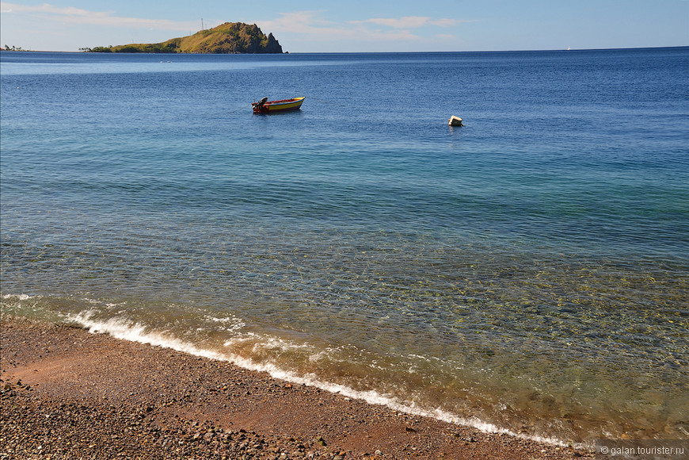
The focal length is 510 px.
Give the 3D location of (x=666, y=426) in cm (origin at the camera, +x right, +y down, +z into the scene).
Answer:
(654, 398, 1026)

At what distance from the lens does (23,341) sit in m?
13.7

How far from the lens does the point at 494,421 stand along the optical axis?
34.1 ft

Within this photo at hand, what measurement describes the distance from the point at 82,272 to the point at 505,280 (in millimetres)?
14726

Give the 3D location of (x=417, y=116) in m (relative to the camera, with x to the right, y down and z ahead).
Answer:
(8.35, -12.86, 57.56)

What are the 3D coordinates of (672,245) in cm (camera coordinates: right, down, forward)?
(1298, 61, 1997)

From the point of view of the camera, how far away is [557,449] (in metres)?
9.55

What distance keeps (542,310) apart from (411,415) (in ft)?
21.8

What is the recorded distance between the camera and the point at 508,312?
49.4 ft

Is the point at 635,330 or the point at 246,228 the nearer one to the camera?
the point at 635,330

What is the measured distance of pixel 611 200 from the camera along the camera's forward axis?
1018 inches

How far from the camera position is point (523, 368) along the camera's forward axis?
40.3 ft

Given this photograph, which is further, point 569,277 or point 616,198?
point 616,198

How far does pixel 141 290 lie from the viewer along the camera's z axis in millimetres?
16547

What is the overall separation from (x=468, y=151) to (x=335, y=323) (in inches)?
1080

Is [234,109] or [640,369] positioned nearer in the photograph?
[640,369]

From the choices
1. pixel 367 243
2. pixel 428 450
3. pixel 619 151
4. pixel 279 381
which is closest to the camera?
pixel 428 450

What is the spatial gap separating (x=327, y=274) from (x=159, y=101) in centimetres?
7003

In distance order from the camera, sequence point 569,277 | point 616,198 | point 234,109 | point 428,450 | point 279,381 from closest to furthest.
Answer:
point 428,450, point 279,381, point 569,277, point 616,198, point 234,109

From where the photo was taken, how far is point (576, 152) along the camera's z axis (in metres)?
37.1

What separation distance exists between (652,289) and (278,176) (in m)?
22.0

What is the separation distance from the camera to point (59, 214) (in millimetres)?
24391

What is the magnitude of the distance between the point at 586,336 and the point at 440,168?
21.2 metres
